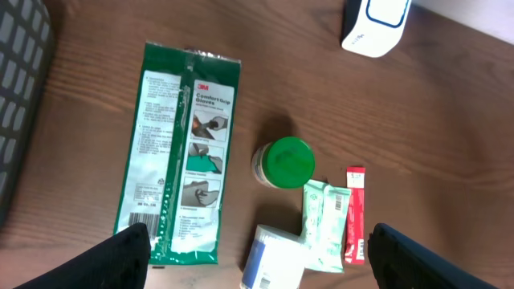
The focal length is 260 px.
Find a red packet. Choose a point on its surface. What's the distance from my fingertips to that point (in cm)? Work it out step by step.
Where the fingertips would meet: at (256, 237), depth ≈ 9.5 cm
Red packet: at (354, 254), depth ≈ 41.9 cm
Ahead = object depth - fingertip depth = 41.9 - 9.5 = 32.4 cm
Right of the fingertips ≈ 15.5 cm
Down from the fingertips ≈ 14.3 cm
Distance = √(ahead² + right² + down²) = √(32.4² + 15.5² + 14.3²) = 38.7 cm
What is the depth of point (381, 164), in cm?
46.5
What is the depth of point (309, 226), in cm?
39.0
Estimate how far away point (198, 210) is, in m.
0.358
